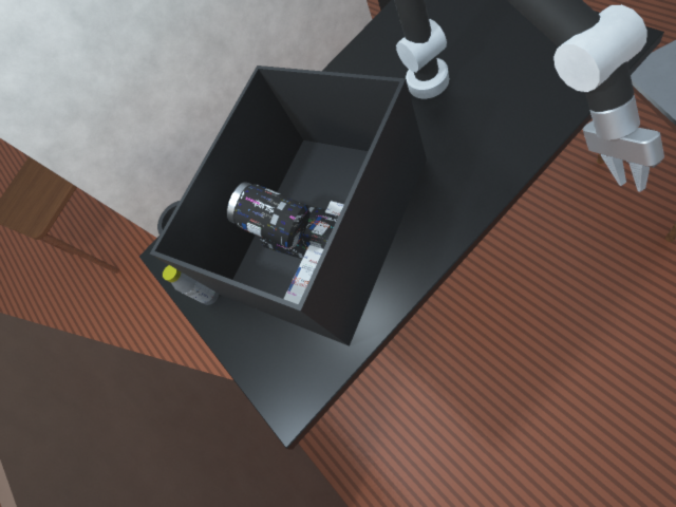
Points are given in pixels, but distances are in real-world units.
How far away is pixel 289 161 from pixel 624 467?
1314mm

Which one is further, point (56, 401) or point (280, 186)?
point (280, 186)

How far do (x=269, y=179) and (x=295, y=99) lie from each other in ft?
0.56

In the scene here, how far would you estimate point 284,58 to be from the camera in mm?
1400

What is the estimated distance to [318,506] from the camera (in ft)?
4.36

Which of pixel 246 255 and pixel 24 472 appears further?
pixel 246 255

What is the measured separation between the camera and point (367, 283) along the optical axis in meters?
0.78

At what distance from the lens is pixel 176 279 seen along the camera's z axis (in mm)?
821

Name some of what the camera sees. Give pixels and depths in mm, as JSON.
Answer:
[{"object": "bottle", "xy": [189, 286], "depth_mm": 844}, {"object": "jar", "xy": [268, 214], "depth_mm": 727}]

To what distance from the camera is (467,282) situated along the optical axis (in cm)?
169.4

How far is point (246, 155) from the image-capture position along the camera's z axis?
0.86 metres

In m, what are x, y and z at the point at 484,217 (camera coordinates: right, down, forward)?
(0.264, -0.066, 0.803)

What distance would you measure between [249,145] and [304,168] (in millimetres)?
155

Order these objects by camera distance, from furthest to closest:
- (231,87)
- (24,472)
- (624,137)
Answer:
(231,87) > (24,472) > (624,137)

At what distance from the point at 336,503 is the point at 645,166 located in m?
1.34

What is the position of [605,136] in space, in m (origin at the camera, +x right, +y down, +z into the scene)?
(0.353, -0.154, 0.588)

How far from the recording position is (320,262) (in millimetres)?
619

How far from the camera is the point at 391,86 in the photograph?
0.72 metres
